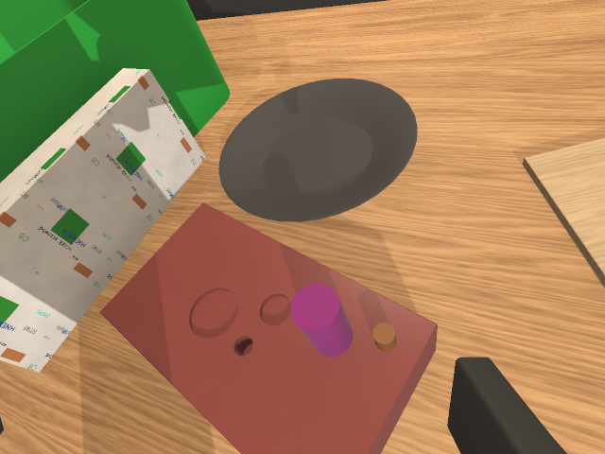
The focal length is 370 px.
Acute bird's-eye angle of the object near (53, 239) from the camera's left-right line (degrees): 63°
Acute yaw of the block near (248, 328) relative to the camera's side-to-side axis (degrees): 37°
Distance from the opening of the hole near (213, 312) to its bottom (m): 0.003 m
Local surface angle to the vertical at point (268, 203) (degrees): 60°
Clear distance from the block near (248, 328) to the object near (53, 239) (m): 0.066 m
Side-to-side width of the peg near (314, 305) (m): 0.025 m
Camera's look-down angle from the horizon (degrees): 51°
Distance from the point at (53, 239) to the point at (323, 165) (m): 0.237 m
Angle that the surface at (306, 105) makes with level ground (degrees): 30°
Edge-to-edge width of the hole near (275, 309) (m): 0.021 m
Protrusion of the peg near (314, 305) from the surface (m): 0.042 m
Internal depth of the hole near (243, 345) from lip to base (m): 0.015 m
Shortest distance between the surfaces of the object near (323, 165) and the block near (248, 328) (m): 0.018 m
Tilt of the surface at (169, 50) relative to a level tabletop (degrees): 90°
